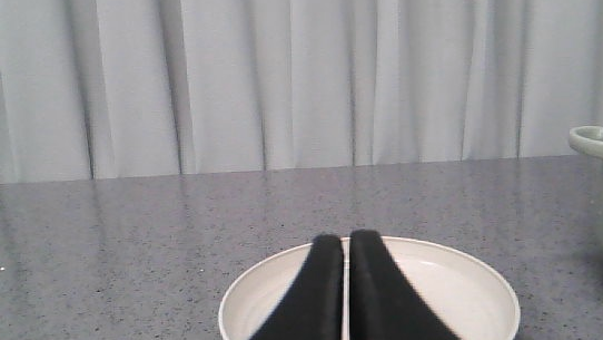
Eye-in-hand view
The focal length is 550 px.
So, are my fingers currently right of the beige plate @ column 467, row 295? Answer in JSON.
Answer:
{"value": false}
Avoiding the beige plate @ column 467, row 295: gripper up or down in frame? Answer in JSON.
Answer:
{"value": "up"}
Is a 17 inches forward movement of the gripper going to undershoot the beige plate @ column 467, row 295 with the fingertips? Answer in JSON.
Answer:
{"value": false}
